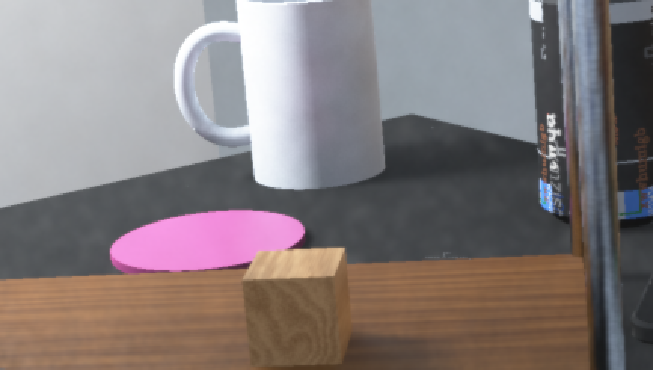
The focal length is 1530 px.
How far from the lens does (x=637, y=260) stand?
63.5 cm

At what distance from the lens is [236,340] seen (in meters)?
0.559

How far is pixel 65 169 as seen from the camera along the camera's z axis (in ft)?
3.720

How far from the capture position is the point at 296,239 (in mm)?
692

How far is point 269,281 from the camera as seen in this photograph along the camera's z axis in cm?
52.3

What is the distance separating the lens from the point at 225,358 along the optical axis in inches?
21.36
